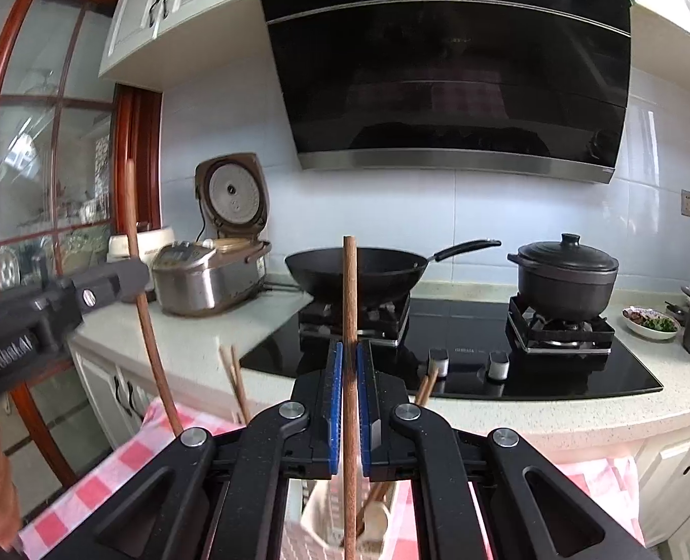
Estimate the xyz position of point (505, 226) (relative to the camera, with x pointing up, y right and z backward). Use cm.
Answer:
(15.4, 46.9, -82.5)

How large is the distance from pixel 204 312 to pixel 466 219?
0.770m

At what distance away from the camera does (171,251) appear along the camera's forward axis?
73.0 cm

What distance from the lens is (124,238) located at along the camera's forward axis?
79.5 centimetres

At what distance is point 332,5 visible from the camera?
0.504 m

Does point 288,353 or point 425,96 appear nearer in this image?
point 288,353

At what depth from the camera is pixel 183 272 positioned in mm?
695

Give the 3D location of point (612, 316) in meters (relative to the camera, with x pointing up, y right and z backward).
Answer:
(-0.108, 0.736, -0.625)

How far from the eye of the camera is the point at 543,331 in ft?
1.666

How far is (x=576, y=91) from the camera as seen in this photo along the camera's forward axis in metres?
0.488

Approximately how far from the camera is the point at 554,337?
1.642ft

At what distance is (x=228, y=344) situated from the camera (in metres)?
0.621

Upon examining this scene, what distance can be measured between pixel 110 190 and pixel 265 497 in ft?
4.777

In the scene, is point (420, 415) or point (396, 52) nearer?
point (420, 415)

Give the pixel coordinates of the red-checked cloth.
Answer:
(109, 470)

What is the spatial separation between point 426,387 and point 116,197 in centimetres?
136.6

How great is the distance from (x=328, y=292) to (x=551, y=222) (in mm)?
695

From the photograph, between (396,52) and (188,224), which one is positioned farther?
(188,224)
